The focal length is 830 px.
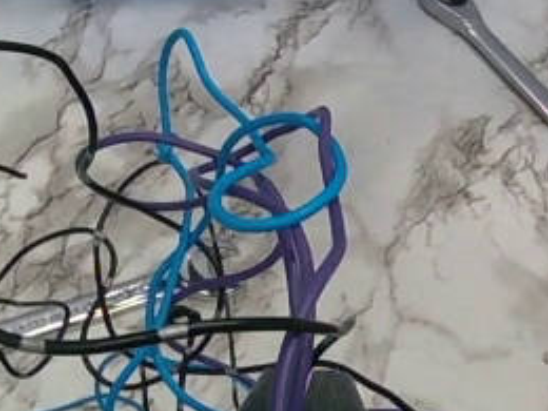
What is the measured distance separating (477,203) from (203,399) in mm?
189

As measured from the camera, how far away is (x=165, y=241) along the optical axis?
362 mm

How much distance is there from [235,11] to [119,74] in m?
0.09

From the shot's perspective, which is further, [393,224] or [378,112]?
[378,112]

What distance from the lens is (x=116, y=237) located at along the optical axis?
35.7 cm

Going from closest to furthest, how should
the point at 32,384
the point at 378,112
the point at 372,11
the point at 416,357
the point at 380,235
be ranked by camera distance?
the point at 32,384 → the point at 416,357 → the point at 380,235 → the point at 378,112 → the point at 372,11

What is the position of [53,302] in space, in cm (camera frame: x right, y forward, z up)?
(-8.6, 33.0, -3.9)

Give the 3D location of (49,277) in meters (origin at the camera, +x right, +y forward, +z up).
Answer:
(-0.089, 0.337, -0.029)

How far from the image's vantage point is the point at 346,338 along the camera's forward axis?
1.175ft

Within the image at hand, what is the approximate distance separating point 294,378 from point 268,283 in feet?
0.77

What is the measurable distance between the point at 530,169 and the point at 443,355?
0.14 metres

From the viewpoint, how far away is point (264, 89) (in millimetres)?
435

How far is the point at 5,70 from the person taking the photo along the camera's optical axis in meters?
0.39

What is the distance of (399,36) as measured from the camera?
495 mm

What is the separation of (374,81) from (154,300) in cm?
19.8

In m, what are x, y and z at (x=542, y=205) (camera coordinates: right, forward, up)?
(0.147, 0.445, 0.000)

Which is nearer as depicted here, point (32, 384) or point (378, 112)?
point (32, 384)

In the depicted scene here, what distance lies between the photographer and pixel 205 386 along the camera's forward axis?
328 millimetres

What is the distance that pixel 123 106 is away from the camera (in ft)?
1.32

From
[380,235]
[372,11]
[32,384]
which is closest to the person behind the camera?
[32,384]

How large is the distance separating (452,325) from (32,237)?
189mm

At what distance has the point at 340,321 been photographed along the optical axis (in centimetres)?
36.3

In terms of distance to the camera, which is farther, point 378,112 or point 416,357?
point 378,112
